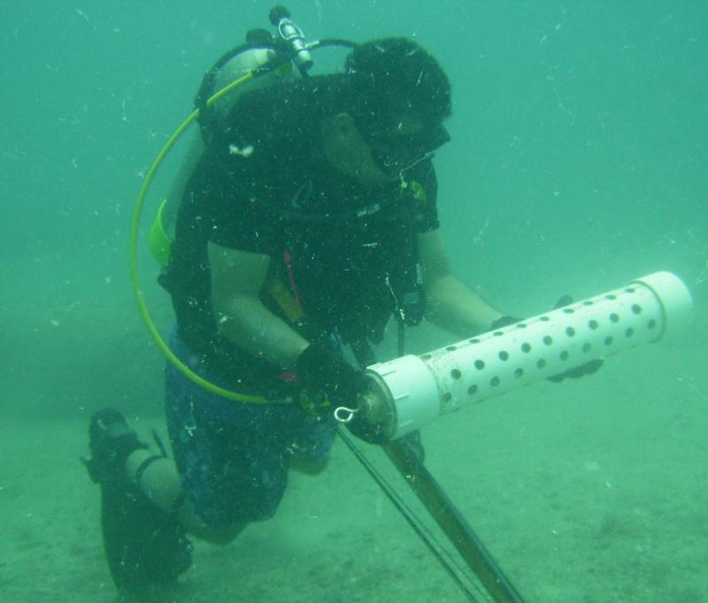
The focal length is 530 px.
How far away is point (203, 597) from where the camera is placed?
3.46 metres

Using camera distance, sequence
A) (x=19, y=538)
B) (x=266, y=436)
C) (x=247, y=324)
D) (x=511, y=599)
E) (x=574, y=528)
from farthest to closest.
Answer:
(x=19, y=538), (x=574, y=528), (x=266, y=436), (x=247, y=324), (x=511, y=599)

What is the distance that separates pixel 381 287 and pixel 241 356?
2.58 feet

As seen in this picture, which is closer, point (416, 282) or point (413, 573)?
point (416, 282)

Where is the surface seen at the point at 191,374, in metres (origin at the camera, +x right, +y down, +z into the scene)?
(-0.78, 0.35, 2.54)

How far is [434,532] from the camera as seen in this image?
4.10 m

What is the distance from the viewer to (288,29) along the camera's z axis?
260 centimetres

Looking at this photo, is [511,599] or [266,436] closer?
[511,599]

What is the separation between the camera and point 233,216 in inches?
84.3

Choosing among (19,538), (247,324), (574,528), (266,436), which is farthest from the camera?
(19,538)

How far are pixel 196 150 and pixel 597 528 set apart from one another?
11.7 ft

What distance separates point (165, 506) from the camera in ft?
11.4

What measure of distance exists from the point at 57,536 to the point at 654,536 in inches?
183

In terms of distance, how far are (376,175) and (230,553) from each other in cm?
323

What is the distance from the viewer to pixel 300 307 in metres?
2.36

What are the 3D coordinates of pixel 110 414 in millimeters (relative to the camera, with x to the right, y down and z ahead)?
(-1927, 892, 4176)

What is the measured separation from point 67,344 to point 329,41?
282 inches

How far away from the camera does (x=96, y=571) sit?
13.0 feet

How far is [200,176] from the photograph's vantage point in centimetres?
231

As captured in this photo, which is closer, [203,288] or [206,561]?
[203,288]

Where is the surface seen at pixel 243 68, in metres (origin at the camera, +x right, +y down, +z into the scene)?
(-0.51, -1.09, 2.46)

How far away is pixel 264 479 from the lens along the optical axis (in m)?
3.18

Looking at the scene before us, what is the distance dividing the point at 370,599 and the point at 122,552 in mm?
1644
